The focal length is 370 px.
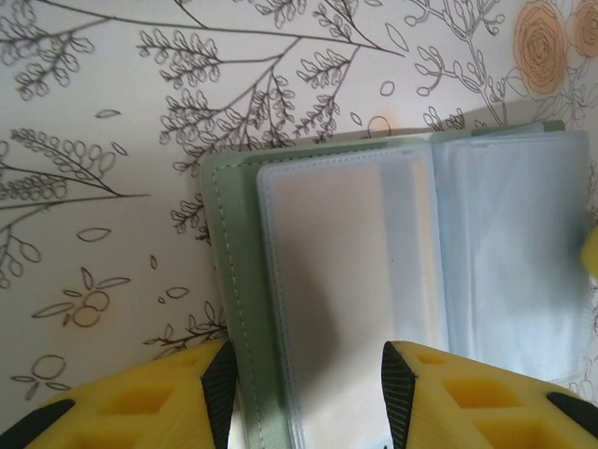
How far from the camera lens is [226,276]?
0.10 metres

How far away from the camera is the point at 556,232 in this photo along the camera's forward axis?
0.15m

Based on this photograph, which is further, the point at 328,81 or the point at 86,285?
the point at 328,81

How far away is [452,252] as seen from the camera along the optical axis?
0.13 meters

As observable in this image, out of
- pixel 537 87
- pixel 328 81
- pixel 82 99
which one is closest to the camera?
pixel 82 99

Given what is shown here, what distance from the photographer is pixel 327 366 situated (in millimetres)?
109

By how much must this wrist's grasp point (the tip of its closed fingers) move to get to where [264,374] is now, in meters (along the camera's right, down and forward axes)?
(-0.012, 0.007, 0.008)

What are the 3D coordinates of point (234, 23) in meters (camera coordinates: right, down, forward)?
(-0.018, -0.052, 0.094)

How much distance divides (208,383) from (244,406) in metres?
0.03

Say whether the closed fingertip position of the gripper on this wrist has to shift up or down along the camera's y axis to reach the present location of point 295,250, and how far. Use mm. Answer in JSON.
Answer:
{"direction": "up", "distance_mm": 27}

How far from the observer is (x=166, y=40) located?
0.283 ft

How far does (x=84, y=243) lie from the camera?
0.08 meters

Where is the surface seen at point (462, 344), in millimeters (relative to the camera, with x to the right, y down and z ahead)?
(60, 44, 134)

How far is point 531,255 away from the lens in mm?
143

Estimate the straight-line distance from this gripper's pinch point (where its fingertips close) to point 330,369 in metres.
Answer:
0.02

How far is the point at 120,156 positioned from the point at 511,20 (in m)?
0.15

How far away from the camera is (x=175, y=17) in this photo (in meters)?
0.09

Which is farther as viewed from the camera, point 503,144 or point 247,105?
point 503,144

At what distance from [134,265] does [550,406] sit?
0.09 metres

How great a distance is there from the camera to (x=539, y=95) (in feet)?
0.51

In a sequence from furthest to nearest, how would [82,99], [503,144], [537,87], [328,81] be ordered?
[537,87], [503,144], [328,81], [82,99]

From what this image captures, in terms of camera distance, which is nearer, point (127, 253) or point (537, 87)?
point (127, 253)

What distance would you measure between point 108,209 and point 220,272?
0.03 m

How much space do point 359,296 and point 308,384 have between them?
0.03 m

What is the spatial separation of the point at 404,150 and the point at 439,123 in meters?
0.02

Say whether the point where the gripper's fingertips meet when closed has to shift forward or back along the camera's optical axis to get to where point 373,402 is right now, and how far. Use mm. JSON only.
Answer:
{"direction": "forward", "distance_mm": 24}

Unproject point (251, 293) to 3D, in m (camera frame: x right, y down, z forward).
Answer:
(-0.014, 0.018, 0.098)
